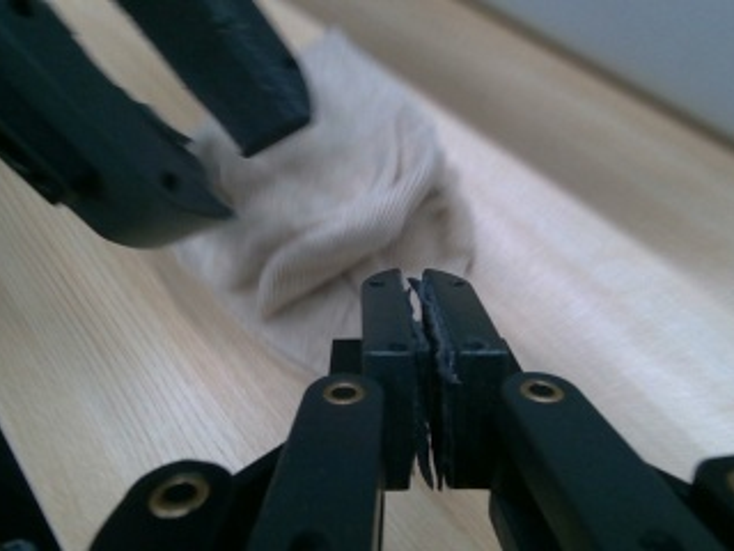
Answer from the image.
the sock at pixel x=342, y=219 depth estimate:
104 millimeters
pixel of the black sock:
Not in this picture
distance the spot at pixel x=453, y=441 to the spot at pixel x=212, y=306:
110 millimeters
the spot at pixel x=159, y=86 distance from the spot at pixel x=441, y=53:
114 millimeters
